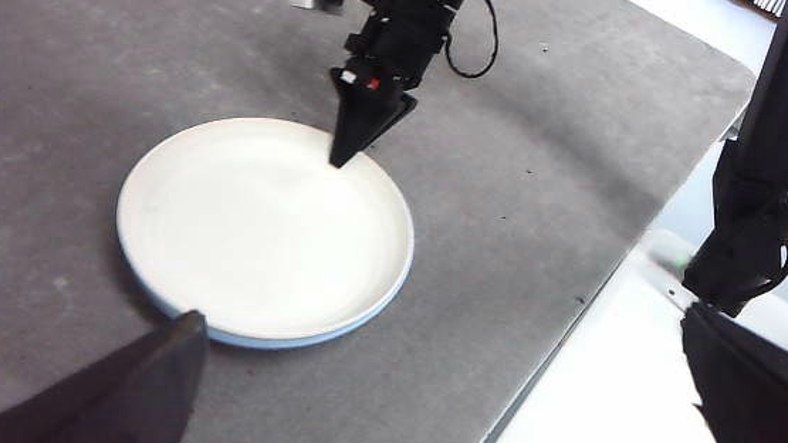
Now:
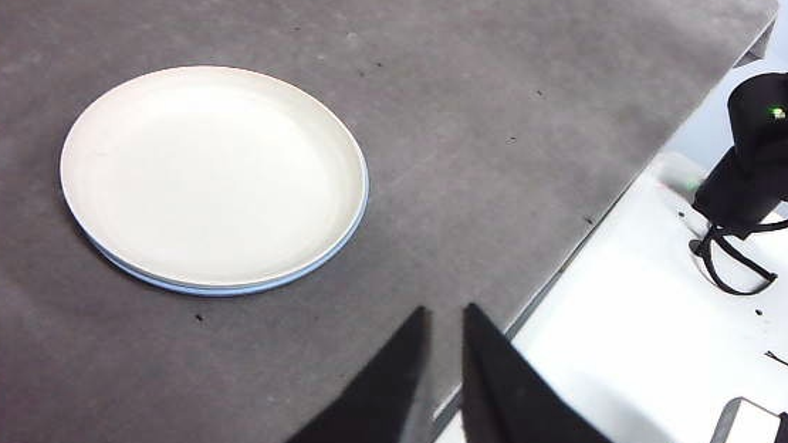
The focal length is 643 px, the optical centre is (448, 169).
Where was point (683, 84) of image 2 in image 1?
[669, 161]
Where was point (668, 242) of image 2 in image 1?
[657, 320]
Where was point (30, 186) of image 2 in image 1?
[26, 275]
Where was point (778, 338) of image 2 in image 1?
hidden
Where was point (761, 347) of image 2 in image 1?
hidden
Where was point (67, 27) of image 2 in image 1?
[69, 116]
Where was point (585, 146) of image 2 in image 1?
[575, 225]
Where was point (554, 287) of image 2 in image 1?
[547, 370]
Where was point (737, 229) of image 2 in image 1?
[726, 305]
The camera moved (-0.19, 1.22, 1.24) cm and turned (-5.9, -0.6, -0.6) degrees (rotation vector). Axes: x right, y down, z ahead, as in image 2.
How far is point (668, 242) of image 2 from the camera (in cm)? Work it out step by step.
Match in image 1: (657, 320)
Lens distortion: small
Without the rotation = (657, 320) rotated by (5.9, 0.6, 0.6) degrees = (659, 254)
Disparity in y = 254 - 242 = 12 px
Pixels from centre = 254 - 169 = 85 px
Depth = (focal length * move down - pixels from centre * move ahead) / disparity = (643 * 1.22 - 85 * 1.24) / 12 = (784.46 - 105.4) / 12 = 679.06 / 12 = 56.6 cm
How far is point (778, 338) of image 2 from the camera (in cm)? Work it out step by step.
Match in image 1: hidden, so can't triangulate
Estimated depth ≈ 53.0 cm
